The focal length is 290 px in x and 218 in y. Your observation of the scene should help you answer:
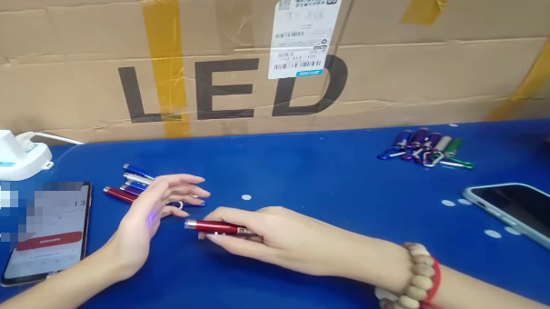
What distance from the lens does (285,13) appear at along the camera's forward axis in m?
0.376

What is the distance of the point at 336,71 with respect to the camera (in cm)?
46.4

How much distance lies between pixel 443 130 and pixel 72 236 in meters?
0.564

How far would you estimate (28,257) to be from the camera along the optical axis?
0.215 metres

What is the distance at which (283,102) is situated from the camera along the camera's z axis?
0.484 meters

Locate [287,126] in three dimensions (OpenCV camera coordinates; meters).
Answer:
(0.018, -0.063, 0.520)

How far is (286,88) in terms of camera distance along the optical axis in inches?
18.32

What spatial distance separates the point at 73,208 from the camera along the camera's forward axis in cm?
27.9

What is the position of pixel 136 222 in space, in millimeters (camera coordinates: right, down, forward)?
(-101, 69, 198)

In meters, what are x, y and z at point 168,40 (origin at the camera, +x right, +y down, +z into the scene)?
(-0.134, -0.200, 0.357)

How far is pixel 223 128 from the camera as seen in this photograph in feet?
1.616

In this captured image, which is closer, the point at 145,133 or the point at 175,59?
the point at 175,59

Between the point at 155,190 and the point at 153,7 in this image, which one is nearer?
the point at 155,190

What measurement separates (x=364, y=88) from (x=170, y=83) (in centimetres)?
29.1

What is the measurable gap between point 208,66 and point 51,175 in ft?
1.013

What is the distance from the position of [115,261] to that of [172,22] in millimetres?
362

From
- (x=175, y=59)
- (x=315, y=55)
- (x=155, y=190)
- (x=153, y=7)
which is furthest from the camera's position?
(x=315, y=55)

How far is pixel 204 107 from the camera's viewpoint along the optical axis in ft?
1.474

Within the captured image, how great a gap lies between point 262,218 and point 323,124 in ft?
1.094

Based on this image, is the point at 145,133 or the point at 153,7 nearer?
the point at 153,7

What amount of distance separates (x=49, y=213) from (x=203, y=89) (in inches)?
12.24

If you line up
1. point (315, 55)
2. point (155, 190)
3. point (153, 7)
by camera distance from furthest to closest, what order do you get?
point (315, 55)
point (153, 7)
point (155, 190)

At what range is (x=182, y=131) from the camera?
0.473 m
